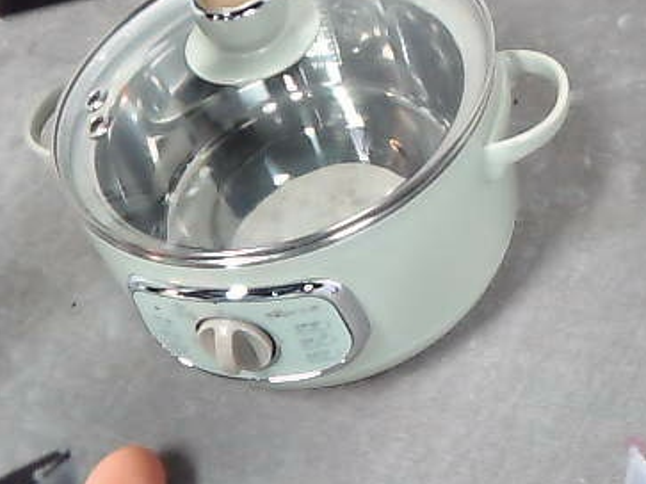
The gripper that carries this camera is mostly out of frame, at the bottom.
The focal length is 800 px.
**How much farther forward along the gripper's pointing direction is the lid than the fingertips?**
11.3 in

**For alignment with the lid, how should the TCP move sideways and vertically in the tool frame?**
left by 1.8 in, up by 1.9 in

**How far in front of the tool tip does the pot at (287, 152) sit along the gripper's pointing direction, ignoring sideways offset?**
17.1 in

